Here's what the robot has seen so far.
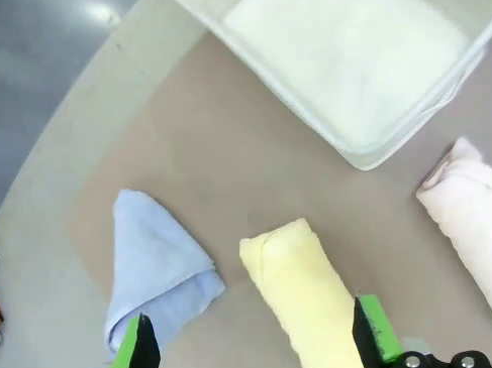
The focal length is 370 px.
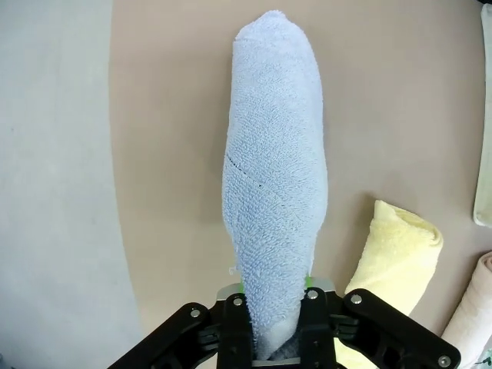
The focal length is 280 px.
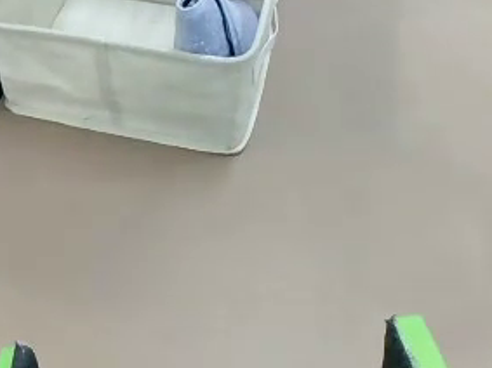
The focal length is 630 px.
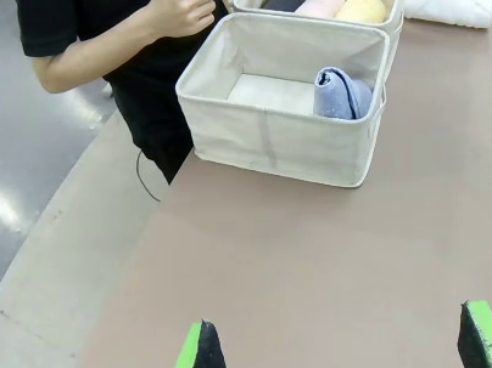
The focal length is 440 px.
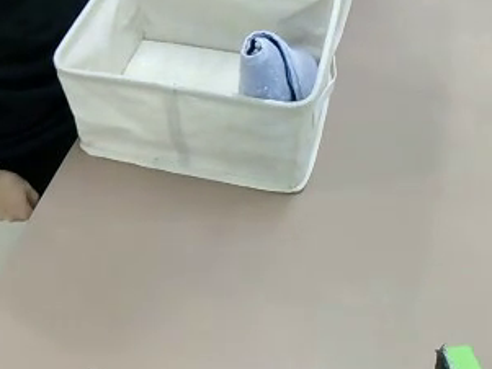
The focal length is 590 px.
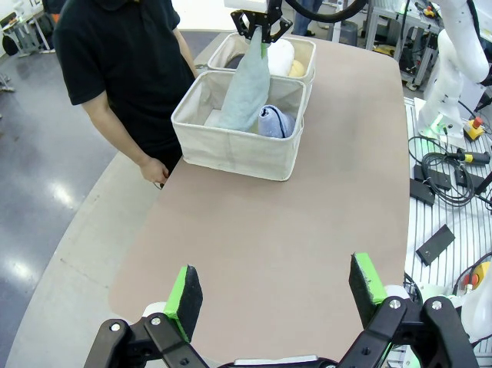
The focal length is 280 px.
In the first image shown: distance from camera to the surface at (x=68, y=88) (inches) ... 69.2
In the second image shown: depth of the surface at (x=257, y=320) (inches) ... 4.1
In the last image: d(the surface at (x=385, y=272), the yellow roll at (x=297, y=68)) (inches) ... 25.7
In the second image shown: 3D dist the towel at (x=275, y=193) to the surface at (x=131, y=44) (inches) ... 8.7
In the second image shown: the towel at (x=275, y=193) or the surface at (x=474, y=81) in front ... towel at (x=275, y=193)
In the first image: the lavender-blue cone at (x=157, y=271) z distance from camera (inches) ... 15.1
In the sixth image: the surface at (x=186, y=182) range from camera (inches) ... 26.6
